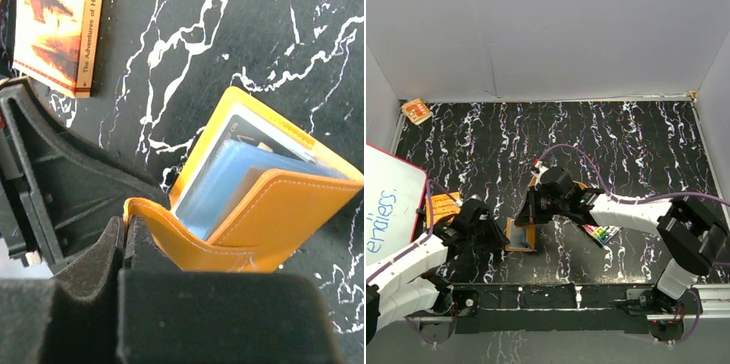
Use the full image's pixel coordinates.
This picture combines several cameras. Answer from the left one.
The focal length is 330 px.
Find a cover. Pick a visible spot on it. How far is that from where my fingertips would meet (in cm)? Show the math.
Where the fingertips would meet: at (128, 224), depth ≈ 14.9 cm
Cover: at (293, 213), depth ≈ 15.5 cm
Ahead = object depth − fingertip depth = 15.5 − 14.9 = 0.6 cm
Right of the fingertips ≈ 7.8 cm
Down from the fingertips ≈ -0.4 cm
Total distance = √(ahead² + right² + down²) = √(0.6² + 7.8² + (-0.4)²) = 7.8 cm
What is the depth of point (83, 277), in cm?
7.9
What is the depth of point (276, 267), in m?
0.185
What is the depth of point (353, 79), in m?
0.152
